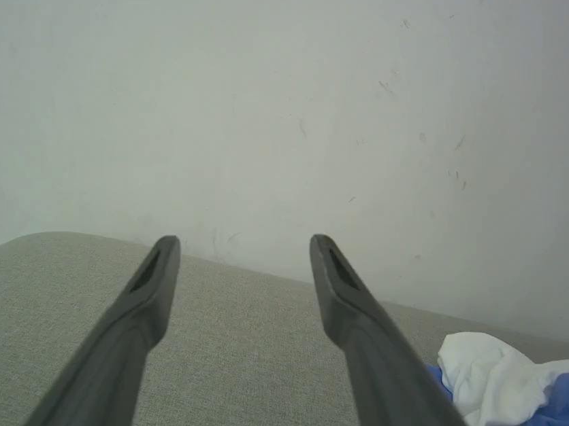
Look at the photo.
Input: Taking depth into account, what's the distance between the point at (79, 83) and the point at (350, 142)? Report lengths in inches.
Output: 19.1 inches.
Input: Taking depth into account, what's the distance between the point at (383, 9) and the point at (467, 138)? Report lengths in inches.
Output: 10.0 inches.
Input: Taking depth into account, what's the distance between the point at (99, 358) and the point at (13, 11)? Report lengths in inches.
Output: 28.1 inches.
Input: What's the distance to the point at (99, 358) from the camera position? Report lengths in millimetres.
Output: 63 millimetres.
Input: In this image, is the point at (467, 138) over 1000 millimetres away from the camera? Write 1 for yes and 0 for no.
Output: 0
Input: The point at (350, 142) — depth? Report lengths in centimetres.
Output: 58.6 centimetres.
